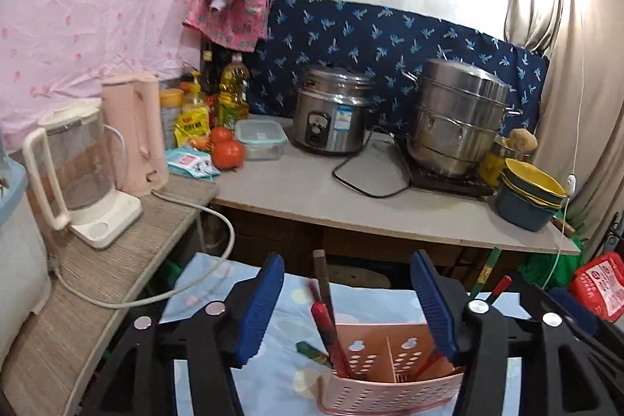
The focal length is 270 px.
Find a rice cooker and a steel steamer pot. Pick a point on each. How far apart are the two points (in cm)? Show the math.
Rice cooker: pixel (332, 111), depth: about 75.2 cm
Steel steamer pot: pixel (457, 115), depth: about 65.6 cm
Offset across the image: about 33.9 cm
Depth offset = 75.2 - 65.6 = 9.6 cm
Straight-line distance = sqrt(offset across the image^2 + depth offset^2) = sqrt(33.9^2 + 9.6^2) = 35.2 cm
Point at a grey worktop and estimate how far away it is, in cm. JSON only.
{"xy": [389, 203], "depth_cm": 65.9}
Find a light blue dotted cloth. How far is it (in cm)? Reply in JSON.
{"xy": [268, 393], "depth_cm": 25.0}
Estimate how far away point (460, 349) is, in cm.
6.0
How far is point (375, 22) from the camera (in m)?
0.86
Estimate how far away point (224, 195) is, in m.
0.56
